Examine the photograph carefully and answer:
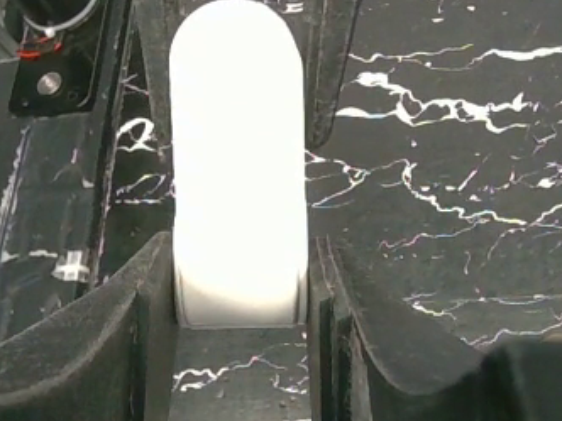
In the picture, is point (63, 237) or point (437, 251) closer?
point (437, 251)

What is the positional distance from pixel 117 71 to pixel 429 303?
29.4cm

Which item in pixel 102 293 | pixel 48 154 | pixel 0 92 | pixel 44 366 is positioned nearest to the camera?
pixel 44 366

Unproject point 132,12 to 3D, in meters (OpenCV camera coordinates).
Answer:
(-0.121, -0.163, 0.538)

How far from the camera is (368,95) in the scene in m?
0.440

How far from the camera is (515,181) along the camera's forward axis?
0.392 meters

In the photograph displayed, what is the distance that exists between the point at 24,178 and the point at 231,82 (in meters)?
0.404

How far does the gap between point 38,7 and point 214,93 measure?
0.431 m

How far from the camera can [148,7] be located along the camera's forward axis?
13.4 cm

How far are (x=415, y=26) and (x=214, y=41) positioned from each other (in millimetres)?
363

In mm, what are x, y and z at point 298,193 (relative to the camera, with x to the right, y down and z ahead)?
(3, -3, 124)

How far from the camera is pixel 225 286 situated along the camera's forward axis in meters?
0.125

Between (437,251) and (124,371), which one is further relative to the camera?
(437,251)

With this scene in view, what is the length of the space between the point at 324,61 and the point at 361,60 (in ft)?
1.059

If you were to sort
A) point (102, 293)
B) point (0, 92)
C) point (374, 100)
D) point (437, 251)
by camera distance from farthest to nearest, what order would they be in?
point (0, 92), point (374, 100), point (437, 251), point (102, 293)

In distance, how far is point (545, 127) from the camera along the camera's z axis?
40.1cm

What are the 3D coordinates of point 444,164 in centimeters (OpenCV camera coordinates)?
(10.0, -2.9, 40.8)

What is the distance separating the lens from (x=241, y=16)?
121 millimetres

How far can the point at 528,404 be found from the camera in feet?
0.132

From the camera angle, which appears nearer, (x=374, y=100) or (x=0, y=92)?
(x=374, y=100)

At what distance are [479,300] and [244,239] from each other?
278mm

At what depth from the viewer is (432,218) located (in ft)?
1.300

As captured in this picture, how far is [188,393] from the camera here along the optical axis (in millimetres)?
389
